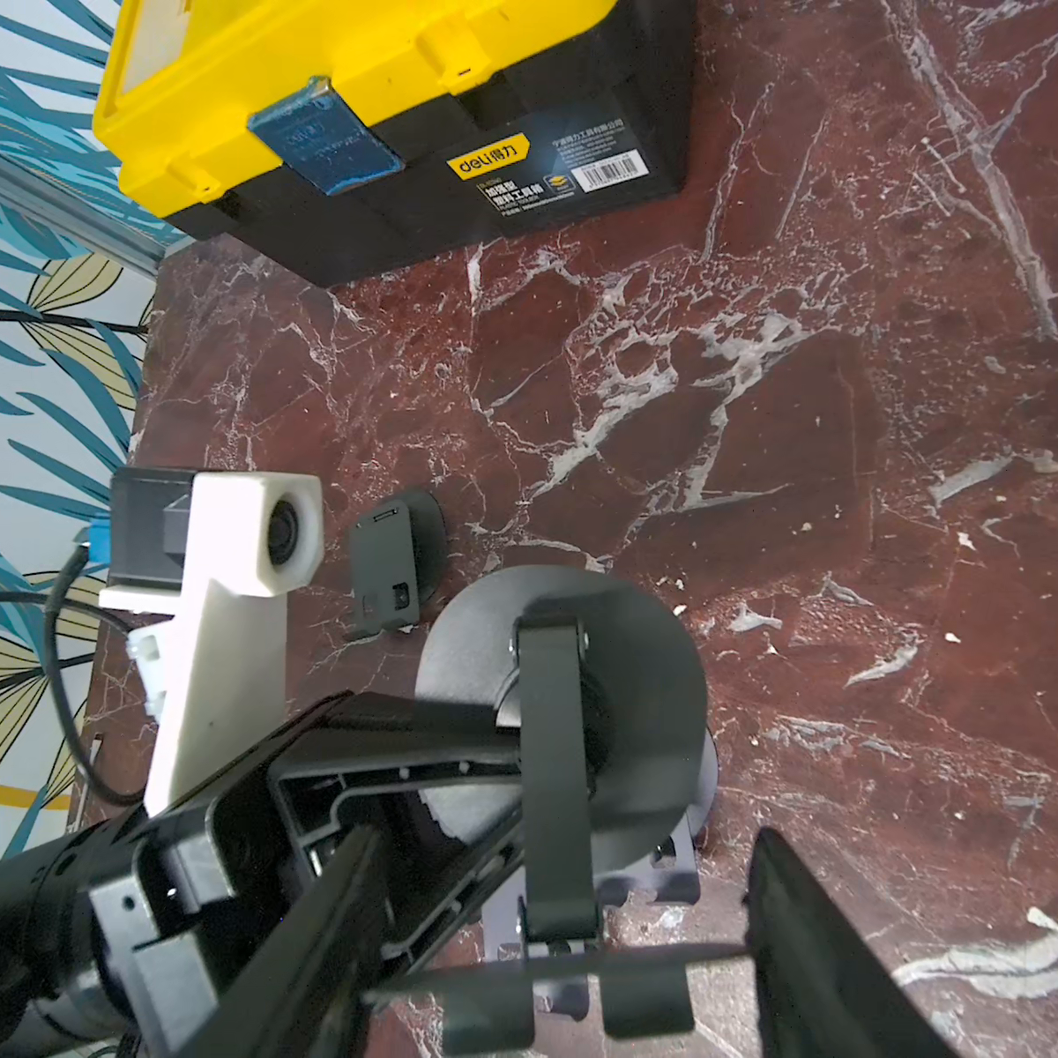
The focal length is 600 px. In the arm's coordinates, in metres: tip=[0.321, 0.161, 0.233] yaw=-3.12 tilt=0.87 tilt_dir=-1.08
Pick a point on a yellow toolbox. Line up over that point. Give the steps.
Yellow toolbox: pixel (369, 120)
Spot straight below the gripper: (783, 760)
Gap right in the image ≈ -0.155 m
Gap up in the image ≈ 0.293 m
Image right, in the arm's axes = (cos(yaw), sin(yaw)) = (cos(-3.12), sin(-3.12)) = (-1.000, -0.022)
Image up, in the arm's axes = (-sin(yaw), cos(yaw)) = (0.022, -1.000)
Move = gap right · image right + gap up · image up = -0.155 · (-1.000, -0.022) + 0.293 · (0.022, -1.000) = (0.161, -0.290) m
Target = tip + move = (0.321, 0.161) + (0.161, -0.290) = (0.482, -0.129) m
Distance to move = √(0.161² + (-0.290)²) = 0.332 m
Lined up already (within 0.02 m)? 0.332 ≥ 0.02, so no
